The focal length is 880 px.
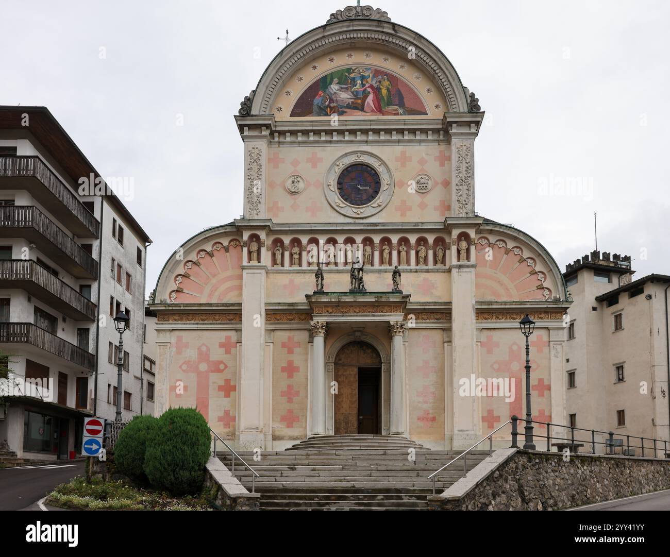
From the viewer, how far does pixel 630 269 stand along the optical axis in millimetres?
57969

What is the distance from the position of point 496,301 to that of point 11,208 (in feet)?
81.2

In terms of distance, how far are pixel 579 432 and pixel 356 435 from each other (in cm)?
2236

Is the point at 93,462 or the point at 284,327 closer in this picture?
the point at 93,462

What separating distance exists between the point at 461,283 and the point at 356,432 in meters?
7.41

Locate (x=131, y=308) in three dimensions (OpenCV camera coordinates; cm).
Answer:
(-1403, 206, 6106)

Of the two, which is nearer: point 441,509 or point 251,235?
point 441,509

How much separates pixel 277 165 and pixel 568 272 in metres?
27.0

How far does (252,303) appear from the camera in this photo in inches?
1435

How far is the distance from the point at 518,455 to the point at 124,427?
12090 millimetres

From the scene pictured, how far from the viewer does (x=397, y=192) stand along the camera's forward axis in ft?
124

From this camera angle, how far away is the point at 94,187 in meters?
53.5

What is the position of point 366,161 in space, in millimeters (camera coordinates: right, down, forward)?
(1343, -5060, 38094)

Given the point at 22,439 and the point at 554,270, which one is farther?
the point at 22,439

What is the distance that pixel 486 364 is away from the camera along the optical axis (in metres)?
36.1

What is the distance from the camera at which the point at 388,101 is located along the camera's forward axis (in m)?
38.7

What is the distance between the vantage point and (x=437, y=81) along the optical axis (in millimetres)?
38406

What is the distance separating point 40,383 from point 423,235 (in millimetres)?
22488

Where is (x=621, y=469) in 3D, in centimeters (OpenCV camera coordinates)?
(1038, 691, 3206)

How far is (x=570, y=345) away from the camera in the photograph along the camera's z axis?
57156 mm

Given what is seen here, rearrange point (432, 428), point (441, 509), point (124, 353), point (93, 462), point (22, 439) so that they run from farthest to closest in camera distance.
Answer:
point (124, 353) → point (22, 439) → point (432, 428) → point (93, 462) → point (441, 509)

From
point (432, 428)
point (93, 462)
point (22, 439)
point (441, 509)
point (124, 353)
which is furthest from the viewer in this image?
point (124, 353)

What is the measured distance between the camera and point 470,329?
3584 cm
